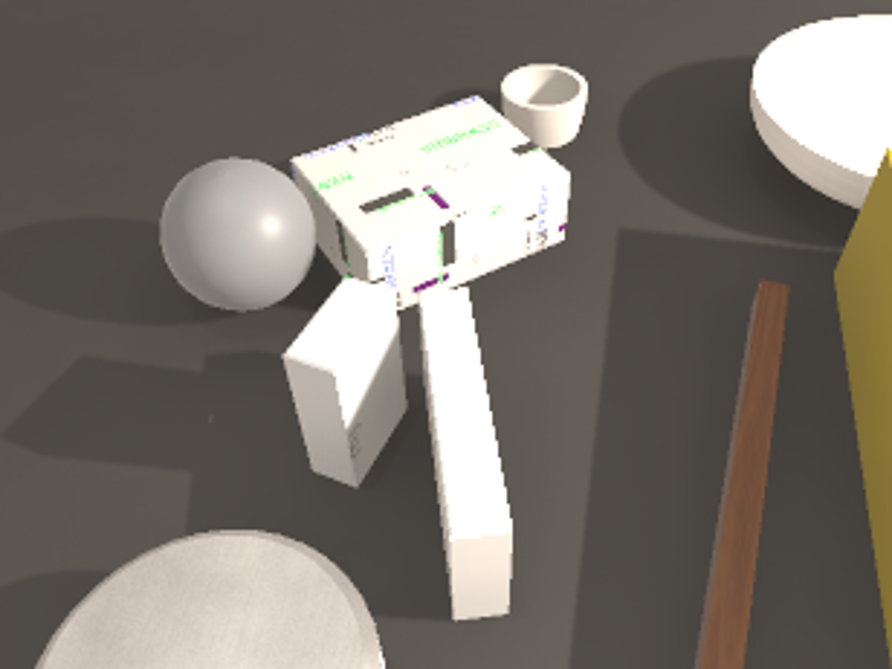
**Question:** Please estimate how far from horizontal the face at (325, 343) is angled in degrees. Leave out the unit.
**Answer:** 0

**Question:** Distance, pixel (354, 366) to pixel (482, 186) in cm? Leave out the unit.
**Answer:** 11.3

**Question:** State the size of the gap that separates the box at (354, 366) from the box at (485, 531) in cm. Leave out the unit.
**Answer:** 0.7

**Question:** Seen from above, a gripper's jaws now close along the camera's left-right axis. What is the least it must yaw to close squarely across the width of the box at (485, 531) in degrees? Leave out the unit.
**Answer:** 4

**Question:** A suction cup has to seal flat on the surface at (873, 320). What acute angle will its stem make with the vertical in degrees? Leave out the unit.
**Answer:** 90

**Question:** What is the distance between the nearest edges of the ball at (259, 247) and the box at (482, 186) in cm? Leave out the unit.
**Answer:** 0.5

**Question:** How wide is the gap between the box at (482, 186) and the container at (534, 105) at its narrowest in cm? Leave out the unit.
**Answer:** 2.1

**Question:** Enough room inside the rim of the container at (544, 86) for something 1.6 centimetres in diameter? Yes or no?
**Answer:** yes

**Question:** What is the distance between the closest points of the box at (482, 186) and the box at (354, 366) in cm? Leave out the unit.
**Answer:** 3.7

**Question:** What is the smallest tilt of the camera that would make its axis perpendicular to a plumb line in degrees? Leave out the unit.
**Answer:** 46

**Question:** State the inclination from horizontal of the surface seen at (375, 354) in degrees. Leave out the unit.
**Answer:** 90

